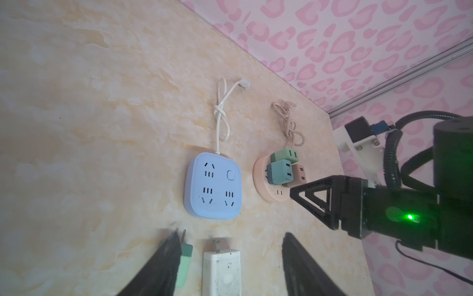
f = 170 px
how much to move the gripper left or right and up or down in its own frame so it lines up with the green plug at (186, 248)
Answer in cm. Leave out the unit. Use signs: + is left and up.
(+5.6, -12.2)
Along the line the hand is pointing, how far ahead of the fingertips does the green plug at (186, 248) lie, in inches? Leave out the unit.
3.2
